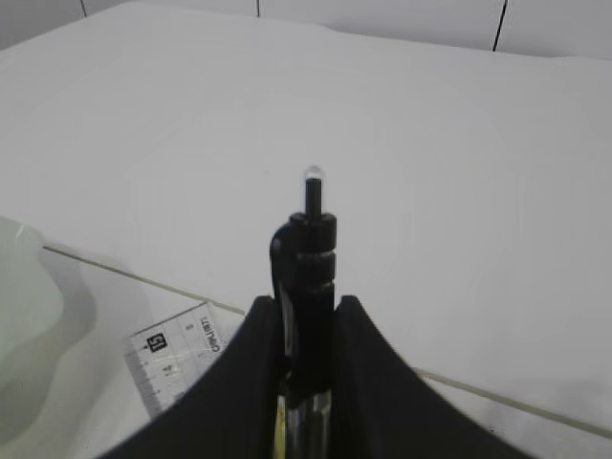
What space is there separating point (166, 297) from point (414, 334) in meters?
0.174

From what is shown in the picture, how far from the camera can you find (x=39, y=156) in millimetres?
488

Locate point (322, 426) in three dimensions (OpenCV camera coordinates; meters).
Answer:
(0.004, 0.054, 0.119)

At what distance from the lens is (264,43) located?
2.471ft

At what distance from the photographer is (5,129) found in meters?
0.532

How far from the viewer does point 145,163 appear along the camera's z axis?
0.477 m

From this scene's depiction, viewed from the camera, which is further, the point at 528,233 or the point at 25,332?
the point at 528,233

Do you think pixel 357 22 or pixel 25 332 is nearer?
pixel 25 332

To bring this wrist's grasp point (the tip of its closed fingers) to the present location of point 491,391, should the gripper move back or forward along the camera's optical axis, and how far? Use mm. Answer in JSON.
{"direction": "forward", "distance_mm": 156}

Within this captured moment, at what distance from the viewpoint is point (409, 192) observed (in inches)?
17.05

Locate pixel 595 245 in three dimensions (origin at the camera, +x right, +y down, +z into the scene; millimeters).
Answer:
(227, 27, 375)

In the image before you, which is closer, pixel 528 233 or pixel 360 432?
pixel 360 432

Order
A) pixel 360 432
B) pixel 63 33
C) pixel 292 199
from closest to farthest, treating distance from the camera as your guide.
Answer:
pixel 360 432 < pixel 292 199 < pixel 63 33

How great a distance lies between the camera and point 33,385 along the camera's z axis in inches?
11.13

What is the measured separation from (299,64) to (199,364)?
59.1 centimetres

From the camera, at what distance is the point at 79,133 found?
526 mm

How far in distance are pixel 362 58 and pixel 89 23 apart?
0.503 meters

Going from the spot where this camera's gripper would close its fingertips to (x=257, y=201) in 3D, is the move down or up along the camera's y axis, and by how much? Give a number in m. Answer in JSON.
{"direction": "up", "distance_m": 0.035}

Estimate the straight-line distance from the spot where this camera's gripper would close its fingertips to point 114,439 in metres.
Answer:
0.197

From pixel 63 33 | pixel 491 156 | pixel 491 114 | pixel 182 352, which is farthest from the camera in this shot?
pixel 63 33

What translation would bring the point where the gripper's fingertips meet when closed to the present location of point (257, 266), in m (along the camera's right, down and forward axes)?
(-0.037, 0.017, 0.238)

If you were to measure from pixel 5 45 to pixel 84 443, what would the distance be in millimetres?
1227

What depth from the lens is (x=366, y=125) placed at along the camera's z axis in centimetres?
53.5

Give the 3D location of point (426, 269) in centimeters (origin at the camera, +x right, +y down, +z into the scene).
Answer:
(9.0, 4.4, 35.6)

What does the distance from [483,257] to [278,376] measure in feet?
0.973

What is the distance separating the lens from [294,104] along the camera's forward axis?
58.1 cm
